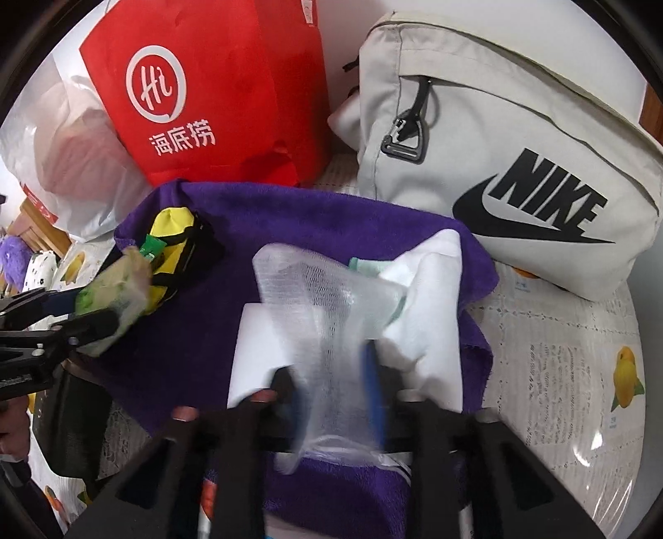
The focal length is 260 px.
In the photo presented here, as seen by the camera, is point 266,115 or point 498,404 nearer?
point 498,404

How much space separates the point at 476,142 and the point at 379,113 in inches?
3.10

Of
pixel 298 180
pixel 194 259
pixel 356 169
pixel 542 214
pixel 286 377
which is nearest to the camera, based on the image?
pixel 286 377

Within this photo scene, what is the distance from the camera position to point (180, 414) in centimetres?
6.4

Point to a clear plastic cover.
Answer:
(572, 373)

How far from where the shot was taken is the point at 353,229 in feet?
0.634

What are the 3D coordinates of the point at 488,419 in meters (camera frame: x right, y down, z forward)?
(0.050, 0.046, 0.065)

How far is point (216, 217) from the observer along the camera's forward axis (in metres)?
0.230

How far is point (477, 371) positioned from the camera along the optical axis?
0.390 feet

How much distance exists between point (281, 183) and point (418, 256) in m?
0.142

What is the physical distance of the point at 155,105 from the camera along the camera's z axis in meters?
0.145

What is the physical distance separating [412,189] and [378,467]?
0.588ft

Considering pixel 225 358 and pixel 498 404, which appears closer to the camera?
pixel 498 404

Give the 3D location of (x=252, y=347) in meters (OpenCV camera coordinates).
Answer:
(-0.046, 0.036, 0.132)

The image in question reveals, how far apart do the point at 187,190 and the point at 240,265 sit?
0.117 meters

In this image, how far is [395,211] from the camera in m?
0.176

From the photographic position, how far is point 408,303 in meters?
0.120

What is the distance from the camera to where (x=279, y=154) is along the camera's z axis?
7.45 inches
